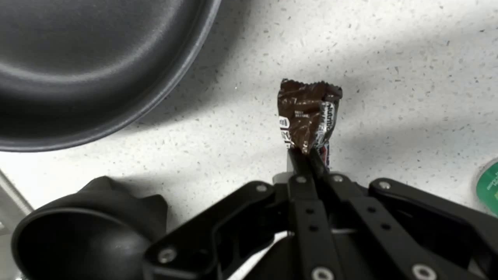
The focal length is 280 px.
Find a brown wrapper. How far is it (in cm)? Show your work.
Position in the image: (308, 100)
Edges: (297, 147), (313, 83)
Apparent size = √((313 − 297)² + (147 − 83)²) = 66 px
Physical size ≈ 3.6 cm
Depth = focal length × physical size ÷ apparent size = 280 × 3.6 ÷ 66 = 15.3 cm
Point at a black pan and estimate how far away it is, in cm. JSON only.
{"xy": [97, 55], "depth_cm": 19.9}
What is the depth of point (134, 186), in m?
0.264
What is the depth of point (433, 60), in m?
0.202
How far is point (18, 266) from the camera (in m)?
0.225
